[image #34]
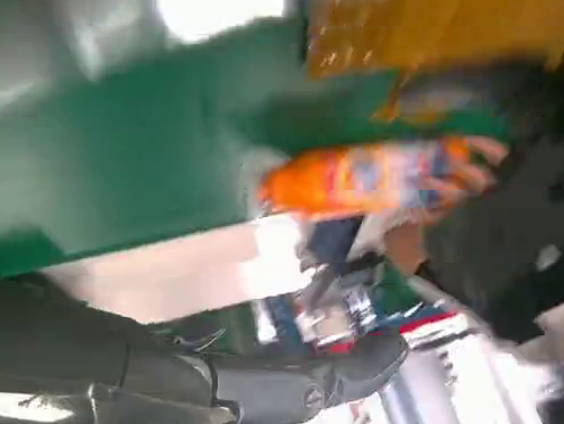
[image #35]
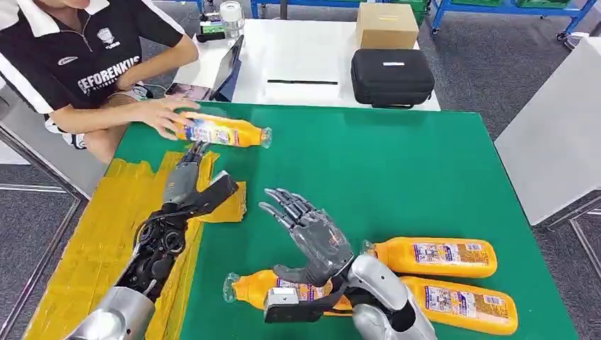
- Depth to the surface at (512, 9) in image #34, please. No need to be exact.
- In camera coordinates, the surface at (512, 9) in image #34 has a depth of 459 millimeters.
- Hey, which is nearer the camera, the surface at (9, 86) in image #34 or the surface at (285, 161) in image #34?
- Looking at the surface at (9, 86) in image #34 and the surface at (285, 161) in image #34, the camera sits closer to the surface at (9, 86) in image #34.
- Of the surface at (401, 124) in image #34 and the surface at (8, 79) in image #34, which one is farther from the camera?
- Between the surface at (401, 124) in image #34 and the surface at (8, 79) in image #34, the one that lies farther from the camera is the surface at (401, 124) in image #34.
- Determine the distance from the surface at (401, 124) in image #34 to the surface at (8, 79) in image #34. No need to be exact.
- The surface at (401, 124) in image #34 and the surface at (8, 79) in image #34 are 433 millimeters apart.
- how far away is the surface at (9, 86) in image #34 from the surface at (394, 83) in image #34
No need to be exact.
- The real-world distance between the surface at (394, 83) in image #34 and the surface at (9, 86) in image #34 is approximately 359 millimeters.
